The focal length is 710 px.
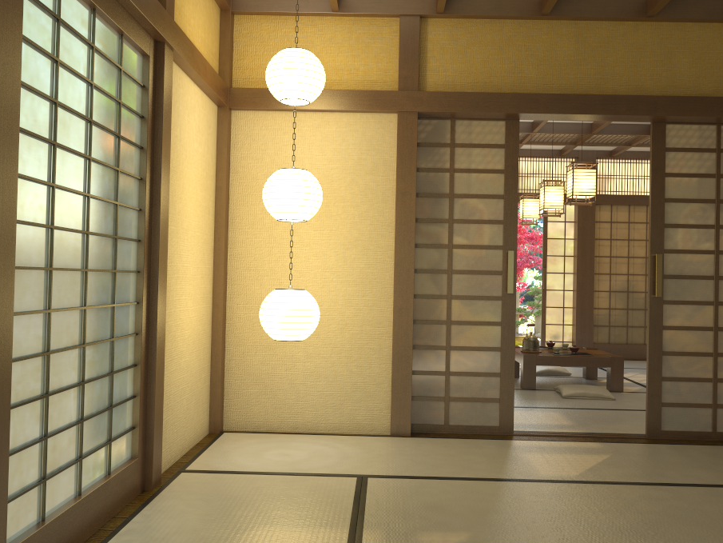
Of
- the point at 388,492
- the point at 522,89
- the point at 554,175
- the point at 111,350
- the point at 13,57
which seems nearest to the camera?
the point at 13,57

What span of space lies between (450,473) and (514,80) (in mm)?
2701

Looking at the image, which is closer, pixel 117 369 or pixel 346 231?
pixel 117 369

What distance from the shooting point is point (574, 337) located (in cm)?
1010

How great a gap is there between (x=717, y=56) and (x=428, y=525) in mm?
3820

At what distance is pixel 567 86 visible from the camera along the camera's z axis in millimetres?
4886

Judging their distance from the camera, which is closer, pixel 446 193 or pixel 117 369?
pixel 117 369

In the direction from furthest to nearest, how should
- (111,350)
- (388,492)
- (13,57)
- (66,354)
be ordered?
(388,492) → (111,350) → (66,354) → (13,57)

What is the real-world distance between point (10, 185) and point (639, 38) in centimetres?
426

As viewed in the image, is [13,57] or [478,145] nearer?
[13,57]

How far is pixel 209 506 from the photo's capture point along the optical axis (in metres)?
3.28

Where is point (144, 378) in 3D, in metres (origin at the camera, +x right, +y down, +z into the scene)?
(-1.06, 0.53, 3.50)

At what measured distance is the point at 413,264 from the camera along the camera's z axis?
4.86 meters

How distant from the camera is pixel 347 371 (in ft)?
16.1

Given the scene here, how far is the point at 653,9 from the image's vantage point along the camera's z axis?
469cm

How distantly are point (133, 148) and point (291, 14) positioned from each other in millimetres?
2079

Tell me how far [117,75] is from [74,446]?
5.21 feet

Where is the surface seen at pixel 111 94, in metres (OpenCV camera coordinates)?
(-1.07, -0.76, 3.05)

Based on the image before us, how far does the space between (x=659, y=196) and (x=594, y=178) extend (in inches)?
55.3

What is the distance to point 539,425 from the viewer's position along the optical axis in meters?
5.27

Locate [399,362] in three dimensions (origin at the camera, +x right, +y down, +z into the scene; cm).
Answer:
(26, 62, 485)

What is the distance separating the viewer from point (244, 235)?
495 centimetres

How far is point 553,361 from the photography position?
7044 mm
